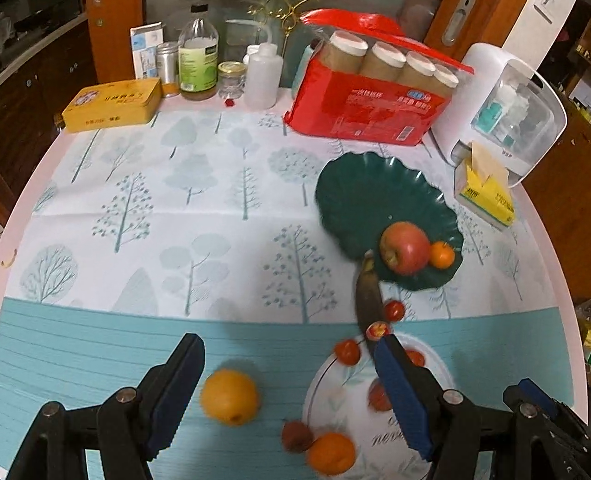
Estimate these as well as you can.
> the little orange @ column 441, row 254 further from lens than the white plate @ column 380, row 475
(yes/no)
Yes.
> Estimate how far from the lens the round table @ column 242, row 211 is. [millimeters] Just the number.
358
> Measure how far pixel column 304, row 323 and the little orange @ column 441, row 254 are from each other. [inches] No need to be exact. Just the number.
8
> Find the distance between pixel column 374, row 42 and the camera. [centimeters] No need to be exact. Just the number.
33
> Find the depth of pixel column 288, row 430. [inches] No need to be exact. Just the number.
8
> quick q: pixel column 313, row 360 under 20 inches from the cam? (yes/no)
Yes.
